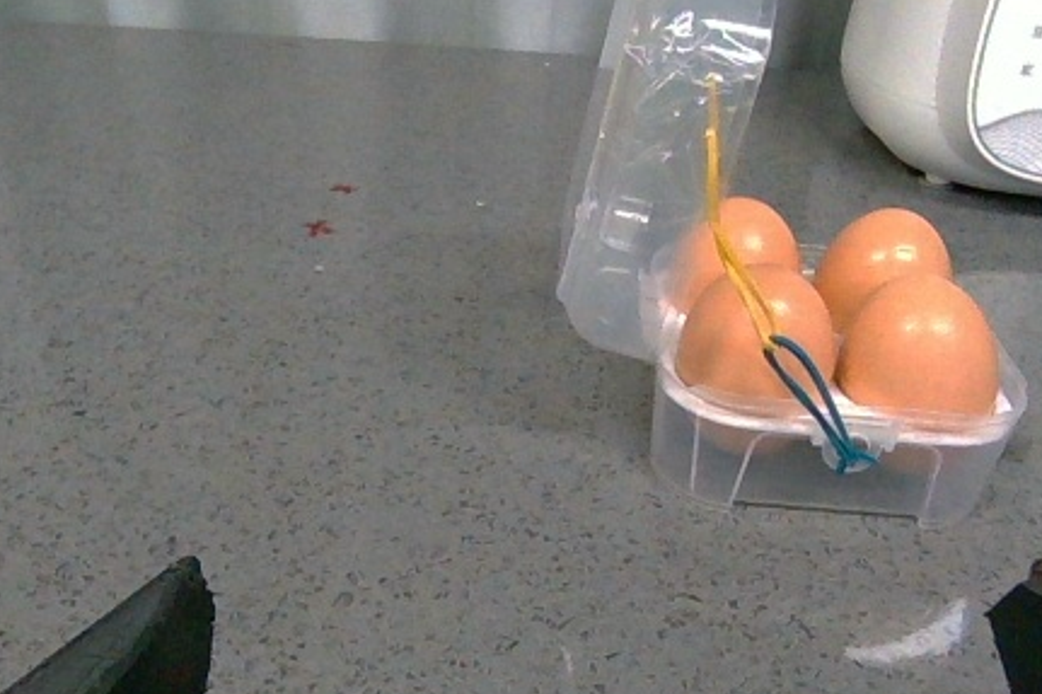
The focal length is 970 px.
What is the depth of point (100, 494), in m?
0.261
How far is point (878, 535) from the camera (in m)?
0.263
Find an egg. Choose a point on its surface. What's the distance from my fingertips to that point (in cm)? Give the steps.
Where the fingertips would meet: pixel (603, 595), depth ≈ 10.2 cm
Egg: pixel (919, 347), depth ≈ 24.9 cm
Forward = object depth − fingertip depth = 24.9 − 10.2 = 14.7 cm
Right of the fingertips ≈ 9.5 cm
Down from the fingertips ≈ -3.3 cm
Straight-line distance = √(forward² + right² + down²) = √(14.7² + 9.5² + (-3.3)²) = 17.8 cm
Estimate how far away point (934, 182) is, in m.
0.507
